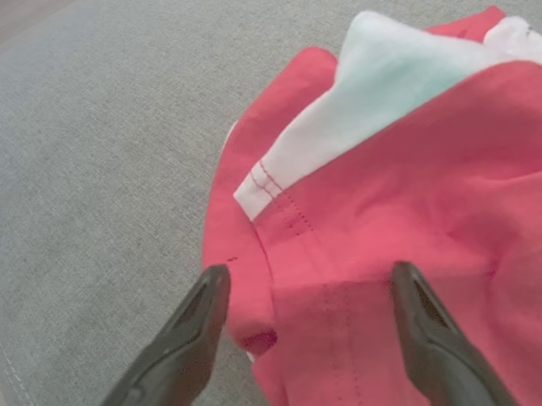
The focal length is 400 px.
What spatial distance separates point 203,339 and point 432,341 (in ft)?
0.158

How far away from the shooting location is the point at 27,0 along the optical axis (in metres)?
1.470

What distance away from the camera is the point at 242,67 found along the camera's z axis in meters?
0.277

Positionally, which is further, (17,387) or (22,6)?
(22,6)

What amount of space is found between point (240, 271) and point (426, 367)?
2.94 inches

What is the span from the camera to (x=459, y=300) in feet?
0.356

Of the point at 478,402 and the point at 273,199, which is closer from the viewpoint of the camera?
the point at 478,402

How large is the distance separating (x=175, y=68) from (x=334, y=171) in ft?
0.668

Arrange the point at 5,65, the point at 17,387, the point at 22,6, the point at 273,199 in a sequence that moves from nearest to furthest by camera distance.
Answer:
the point at 273,199, the point at 17,387, the point at 5,65, the point at 22,6

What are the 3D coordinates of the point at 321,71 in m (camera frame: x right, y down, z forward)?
(0.018, -0.047, 0.146)

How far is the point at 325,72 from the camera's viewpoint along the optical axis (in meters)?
0.145

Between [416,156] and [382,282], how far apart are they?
0.041 meters

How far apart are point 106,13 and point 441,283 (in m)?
0.398

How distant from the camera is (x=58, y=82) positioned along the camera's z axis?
0.330 meters

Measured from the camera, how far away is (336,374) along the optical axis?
10.3 centimetres

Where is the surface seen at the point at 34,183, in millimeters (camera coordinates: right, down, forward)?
(-153, -12, 272)

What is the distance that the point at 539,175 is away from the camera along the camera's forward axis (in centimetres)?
10.2

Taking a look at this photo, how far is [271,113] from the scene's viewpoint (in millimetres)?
155

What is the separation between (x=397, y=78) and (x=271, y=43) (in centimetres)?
18.8

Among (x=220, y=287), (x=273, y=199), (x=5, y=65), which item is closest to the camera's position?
(x=220, y=287)

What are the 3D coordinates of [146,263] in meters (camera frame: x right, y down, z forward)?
(-0.063, 0.031, 0.207)

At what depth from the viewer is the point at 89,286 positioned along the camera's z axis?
212 millimetres

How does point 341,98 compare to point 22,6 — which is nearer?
point 341,98
